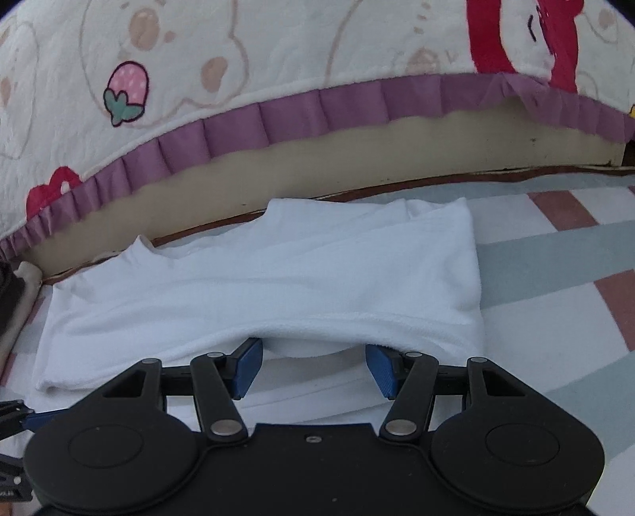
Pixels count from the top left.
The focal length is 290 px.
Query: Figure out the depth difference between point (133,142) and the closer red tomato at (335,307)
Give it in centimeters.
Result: no red tomato in this image
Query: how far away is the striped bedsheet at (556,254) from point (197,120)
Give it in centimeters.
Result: 36.5 centimetres
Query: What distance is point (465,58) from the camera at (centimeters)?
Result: 18.9 centimetres
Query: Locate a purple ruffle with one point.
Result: (246,127)
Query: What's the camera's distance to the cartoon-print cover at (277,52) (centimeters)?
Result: 21.3 centimetres
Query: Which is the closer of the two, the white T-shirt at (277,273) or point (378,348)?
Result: point (378,348)
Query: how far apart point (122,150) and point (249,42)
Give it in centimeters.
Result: 19.4 centimetres
